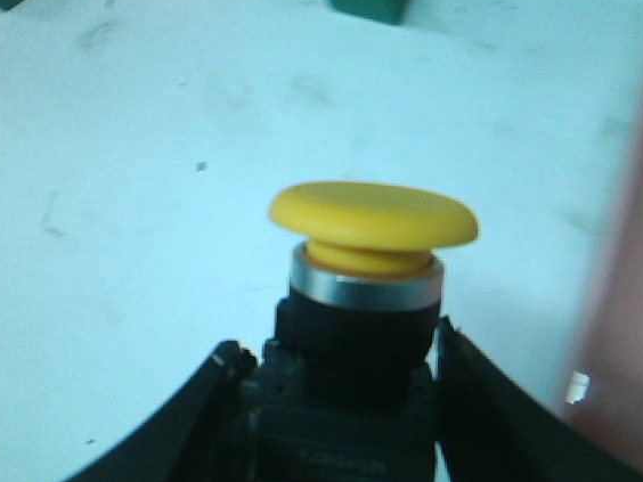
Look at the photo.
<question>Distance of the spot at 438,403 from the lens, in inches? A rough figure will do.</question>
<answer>3 in</answer>
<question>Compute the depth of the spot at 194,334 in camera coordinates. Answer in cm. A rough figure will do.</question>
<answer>35 cm</answer>
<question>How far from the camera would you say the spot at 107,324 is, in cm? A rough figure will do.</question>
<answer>37 cm</answer>
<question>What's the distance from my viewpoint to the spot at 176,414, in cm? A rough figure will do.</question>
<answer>8 cm</answer>
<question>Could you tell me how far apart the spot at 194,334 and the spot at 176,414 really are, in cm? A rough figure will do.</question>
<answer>28 cm</answer>
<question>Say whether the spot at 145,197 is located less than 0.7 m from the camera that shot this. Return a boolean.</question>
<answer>true</answer>
